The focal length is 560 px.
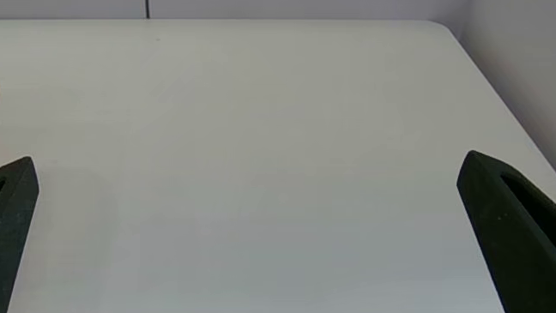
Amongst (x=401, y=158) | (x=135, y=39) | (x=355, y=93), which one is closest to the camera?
(x=401, y=158)

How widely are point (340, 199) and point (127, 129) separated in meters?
0.19

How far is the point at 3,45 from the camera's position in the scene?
1.911 feet

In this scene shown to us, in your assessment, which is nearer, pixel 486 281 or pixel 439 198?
pixel 486 281

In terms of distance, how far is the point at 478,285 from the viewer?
354 millimetres

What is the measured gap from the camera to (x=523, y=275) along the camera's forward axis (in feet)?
0.34

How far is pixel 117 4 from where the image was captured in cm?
63.2

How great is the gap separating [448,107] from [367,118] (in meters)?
0.08

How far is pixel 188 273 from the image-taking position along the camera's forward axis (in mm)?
344

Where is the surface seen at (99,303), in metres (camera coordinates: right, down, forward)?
(-0.108, 0.089, 0.319)

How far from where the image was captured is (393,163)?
449mm

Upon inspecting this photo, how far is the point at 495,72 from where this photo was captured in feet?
2.00

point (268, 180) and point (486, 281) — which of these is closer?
point (486, 281)

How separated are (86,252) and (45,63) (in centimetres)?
28.4

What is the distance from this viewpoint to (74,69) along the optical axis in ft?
1.79

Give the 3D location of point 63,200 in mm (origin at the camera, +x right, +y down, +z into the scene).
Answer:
(-158, 32, 391)

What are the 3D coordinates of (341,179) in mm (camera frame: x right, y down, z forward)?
(45, 18, 429)

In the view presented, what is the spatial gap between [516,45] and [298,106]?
0.741 feet

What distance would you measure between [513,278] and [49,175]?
37.6 centimetres

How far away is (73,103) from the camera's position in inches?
19.56

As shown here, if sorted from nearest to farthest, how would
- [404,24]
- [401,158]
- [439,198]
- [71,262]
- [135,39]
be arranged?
[71,262] → [439,198] → [401,158] → [135,39] → [404,24]

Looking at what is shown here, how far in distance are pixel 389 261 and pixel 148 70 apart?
0.31 m

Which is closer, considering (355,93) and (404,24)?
(355,93)
